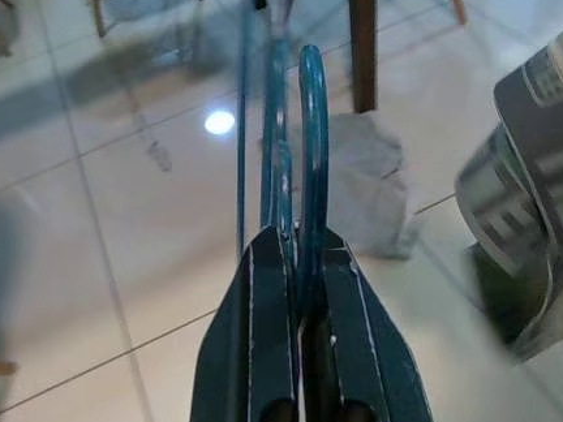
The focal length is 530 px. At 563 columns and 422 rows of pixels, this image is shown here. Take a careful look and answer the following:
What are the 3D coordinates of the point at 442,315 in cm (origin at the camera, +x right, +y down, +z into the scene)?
(26.8, 17.4, 92.8)

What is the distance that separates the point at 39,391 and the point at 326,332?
1028mm

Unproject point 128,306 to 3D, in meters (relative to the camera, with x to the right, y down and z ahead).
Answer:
(-0.296, 0.183, 1.038)

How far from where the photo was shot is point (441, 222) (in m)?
1.036

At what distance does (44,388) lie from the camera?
0.957 meters

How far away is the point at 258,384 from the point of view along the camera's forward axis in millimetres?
71

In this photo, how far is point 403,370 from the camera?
0.244ft

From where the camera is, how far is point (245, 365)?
0.073m

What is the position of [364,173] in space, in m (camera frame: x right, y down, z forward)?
(0.171, -0.079, 1.136)

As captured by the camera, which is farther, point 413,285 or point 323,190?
point 413,285

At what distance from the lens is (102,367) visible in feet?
3.188

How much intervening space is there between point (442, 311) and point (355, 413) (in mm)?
911

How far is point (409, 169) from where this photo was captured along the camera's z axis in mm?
1138

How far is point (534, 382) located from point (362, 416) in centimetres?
89.9

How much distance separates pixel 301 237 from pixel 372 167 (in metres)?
1.078

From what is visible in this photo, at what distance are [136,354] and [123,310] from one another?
100 millimetres

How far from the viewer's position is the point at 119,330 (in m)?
1.008

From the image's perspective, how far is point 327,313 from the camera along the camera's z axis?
0.262 ft

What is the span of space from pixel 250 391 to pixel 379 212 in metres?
1.022
